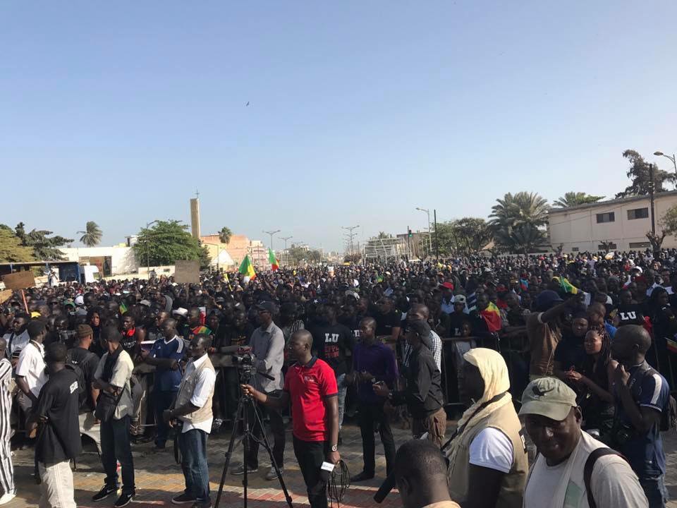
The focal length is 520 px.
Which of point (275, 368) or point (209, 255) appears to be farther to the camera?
point (209, 255)

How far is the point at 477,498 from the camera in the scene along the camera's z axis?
90.4 inches

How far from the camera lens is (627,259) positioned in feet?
68.5

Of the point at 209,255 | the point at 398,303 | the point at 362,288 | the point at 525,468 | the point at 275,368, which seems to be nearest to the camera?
the point at 525,468

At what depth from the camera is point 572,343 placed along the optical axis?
4949mm

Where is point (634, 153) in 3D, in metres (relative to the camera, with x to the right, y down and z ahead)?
(34.16, -11.60, 59.72)

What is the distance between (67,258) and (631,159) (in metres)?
65.5

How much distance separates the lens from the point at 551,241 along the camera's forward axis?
51.8 m

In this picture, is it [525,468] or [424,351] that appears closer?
[525,468]

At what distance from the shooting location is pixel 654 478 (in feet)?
10.7

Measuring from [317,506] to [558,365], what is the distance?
2.54 meters

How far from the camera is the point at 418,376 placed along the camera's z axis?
14.9 ft

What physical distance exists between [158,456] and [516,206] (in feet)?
158

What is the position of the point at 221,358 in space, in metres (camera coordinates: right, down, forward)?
(-1.61, 1.45, 7.15)

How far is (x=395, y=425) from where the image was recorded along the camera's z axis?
7246mm

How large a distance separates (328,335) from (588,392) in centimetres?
293

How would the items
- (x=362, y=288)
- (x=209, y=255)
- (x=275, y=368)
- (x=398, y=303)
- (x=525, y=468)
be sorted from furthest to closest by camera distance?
(x=209, y=255)
(x=362, y=288)
(x=398, y=303)
(x=275, y=368)
(x=525, y=468)

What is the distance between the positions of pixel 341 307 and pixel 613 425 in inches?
257

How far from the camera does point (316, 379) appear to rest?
422 cm

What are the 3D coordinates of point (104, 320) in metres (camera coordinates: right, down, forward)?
(-4.24, 1.20, 9.34)

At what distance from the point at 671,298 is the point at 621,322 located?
143 centimetres

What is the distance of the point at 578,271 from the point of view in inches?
727

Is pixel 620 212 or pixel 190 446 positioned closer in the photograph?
pixel 190 446
